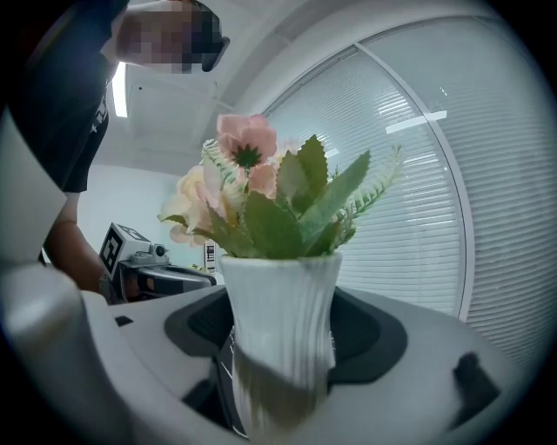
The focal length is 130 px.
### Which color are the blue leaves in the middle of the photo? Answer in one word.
Green

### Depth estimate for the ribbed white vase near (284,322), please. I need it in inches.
2.2

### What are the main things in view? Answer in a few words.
Vase, flowers, gripper, person, window blinds

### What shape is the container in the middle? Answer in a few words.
Round, slightly tapering toward the bottom

